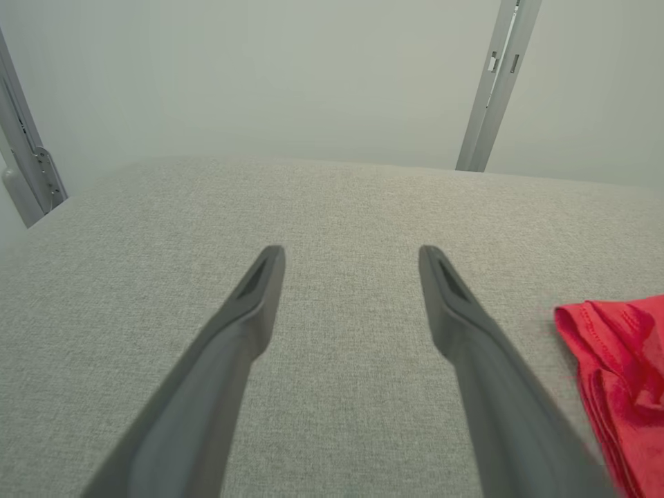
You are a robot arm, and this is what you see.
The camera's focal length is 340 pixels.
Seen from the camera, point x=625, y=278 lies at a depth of 11.3 inches.
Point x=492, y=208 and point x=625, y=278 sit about 5.4 inches from each other.
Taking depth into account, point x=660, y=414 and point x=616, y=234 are 8.9 inches apart.
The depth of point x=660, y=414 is 7.2 inches.
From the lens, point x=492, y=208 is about 14.7 inches away.
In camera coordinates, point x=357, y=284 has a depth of 10.4 inches.
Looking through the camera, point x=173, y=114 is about 28.4 inches away.
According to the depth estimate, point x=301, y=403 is 7.7 inches from the camera.
